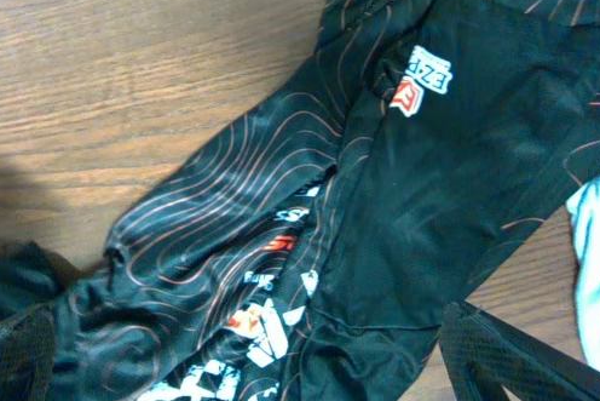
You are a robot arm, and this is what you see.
Query: How far are the pincers' tips from the black fabric @ (351, 196)?
Result: 8.5 inches, roughly.
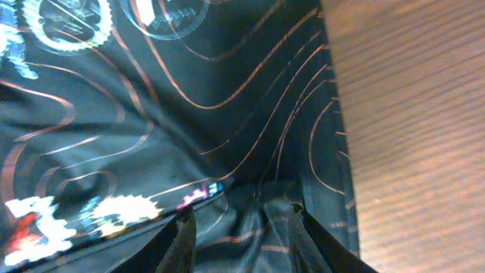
Query: How far are the pincers' tips from the navy garment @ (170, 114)?
Result: 2.5 inches, roughly.
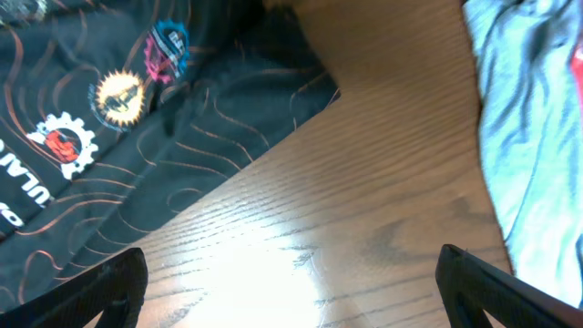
Query: How far are the pincers' tips from the black fabric @ (160, 87)?
Result: 7.1 inches, roughly.
